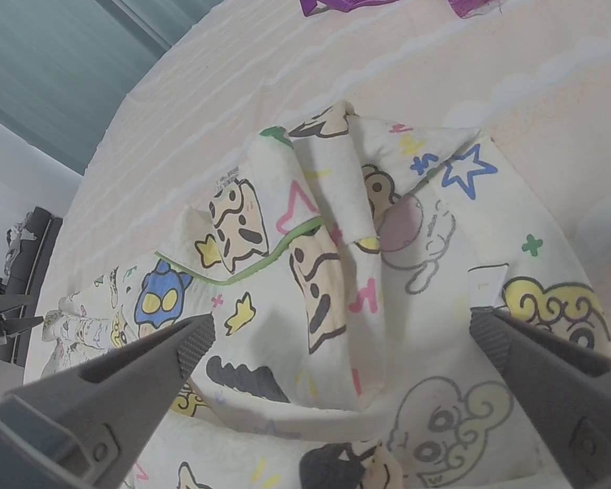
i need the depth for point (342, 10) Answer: Its depth is about 21.0 centimetres.
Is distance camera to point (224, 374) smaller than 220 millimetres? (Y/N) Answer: Y
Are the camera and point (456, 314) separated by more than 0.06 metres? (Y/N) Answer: Y
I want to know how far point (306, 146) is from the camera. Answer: Somewhere near 10.7 centimetres.
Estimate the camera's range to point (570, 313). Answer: It's about 6.7 centimetres away.
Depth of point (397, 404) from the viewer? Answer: Roughly 9.5 centimetres from the viewpoint.
